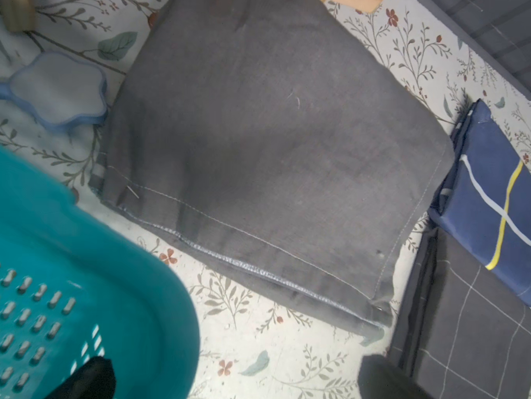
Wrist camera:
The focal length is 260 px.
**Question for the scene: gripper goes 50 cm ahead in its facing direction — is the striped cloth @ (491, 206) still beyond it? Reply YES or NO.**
NO

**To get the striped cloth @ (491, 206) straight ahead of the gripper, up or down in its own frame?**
down

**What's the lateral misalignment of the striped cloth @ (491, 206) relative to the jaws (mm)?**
304 mm to the right

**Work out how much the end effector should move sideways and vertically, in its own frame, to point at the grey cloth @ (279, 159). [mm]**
31 mm to the right, then 42 mm up

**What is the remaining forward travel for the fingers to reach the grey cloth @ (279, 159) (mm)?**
113 mm

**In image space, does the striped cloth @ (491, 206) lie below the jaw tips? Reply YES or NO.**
NO

